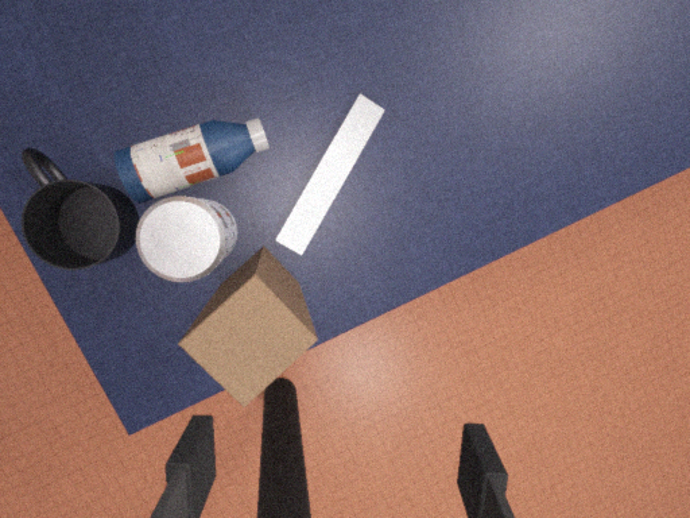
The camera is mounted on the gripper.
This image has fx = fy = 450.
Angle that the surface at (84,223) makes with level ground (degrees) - 0 deg
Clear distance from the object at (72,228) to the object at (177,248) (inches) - 1 in
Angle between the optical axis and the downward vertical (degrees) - 11 deg
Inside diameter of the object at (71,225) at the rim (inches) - 3 in
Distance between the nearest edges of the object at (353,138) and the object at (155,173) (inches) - 2 in
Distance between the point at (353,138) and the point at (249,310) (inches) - 10 in
